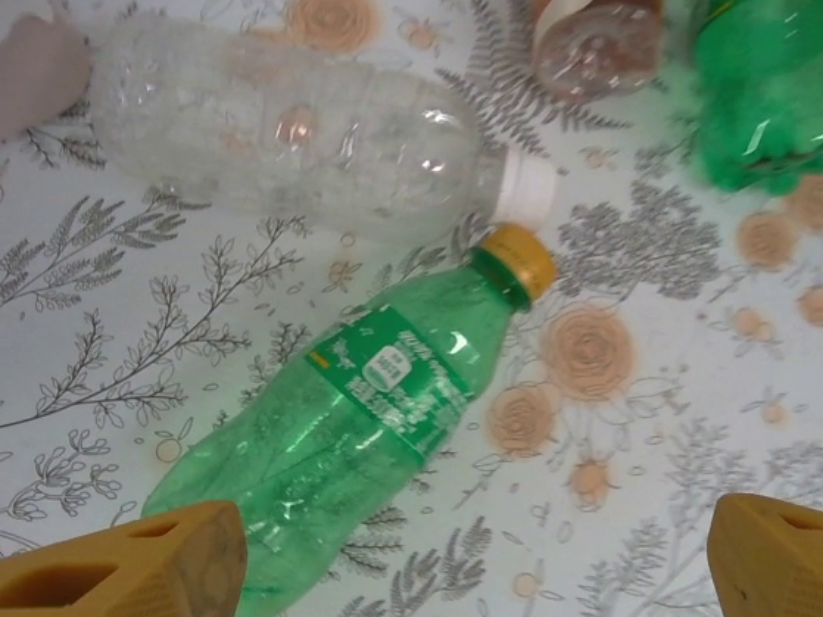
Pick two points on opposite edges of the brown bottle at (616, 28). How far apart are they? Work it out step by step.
Physical size: about 4.9 cm
Edge pixels: (535, 28), (661, 28)
Size in pixels = 661 - 535 = 126 px
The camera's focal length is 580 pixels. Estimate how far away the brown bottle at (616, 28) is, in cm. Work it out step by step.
Distance = focal length * physical size / size in pixels = 580 * 4.9 / 126 = 22.6 cm
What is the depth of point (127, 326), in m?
0.23
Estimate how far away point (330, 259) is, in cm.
24.7
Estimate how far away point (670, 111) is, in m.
0.28
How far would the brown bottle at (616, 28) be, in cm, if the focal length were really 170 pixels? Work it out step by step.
Distance = focal length * physical size / size in pixels = 170 * 4.9 / 126 = 6.6 cm
